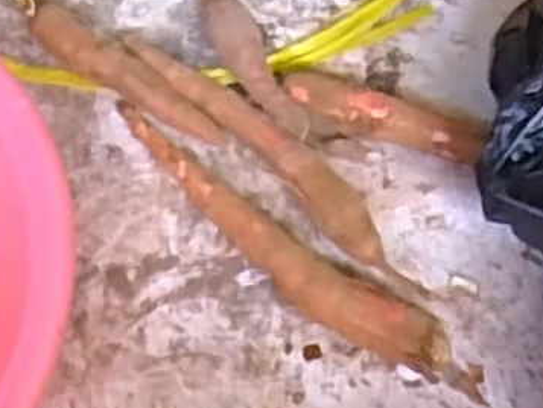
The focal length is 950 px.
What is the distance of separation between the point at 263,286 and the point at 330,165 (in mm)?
104

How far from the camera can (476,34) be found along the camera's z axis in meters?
0.734

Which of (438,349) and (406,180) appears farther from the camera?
(406,180)

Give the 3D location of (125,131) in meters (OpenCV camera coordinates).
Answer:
(-0.103, -0.051, 0.663)

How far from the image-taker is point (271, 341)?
59.5 centimetres

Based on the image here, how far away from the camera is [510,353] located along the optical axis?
0.605m

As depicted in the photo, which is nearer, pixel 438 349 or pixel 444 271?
pixel 438 349

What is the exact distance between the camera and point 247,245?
1.985ft

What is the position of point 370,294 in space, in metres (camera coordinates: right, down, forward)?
(0.060, 0.055, 0.578)

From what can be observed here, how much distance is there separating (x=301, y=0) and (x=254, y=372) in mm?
307

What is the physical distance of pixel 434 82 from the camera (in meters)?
0.714

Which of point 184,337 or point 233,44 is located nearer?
point 184,337

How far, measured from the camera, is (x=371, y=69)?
0.712 m

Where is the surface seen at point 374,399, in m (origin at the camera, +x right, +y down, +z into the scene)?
(0.063, 0.119, 0.580)

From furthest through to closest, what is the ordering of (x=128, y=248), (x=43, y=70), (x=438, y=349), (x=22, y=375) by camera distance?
(x=43, y=70) > (x=128, y=248) > (x=438, y=349) > (x=22, y=375)

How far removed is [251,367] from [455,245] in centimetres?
16.3

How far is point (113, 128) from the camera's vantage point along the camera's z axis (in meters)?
0.665

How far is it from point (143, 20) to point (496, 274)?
1.047ft

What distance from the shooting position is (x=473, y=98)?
706mm

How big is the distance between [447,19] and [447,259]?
209 millimetres

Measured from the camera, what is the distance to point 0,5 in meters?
0.714

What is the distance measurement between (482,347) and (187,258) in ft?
0.644

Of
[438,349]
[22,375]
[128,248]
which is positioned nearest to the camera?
[22,375]
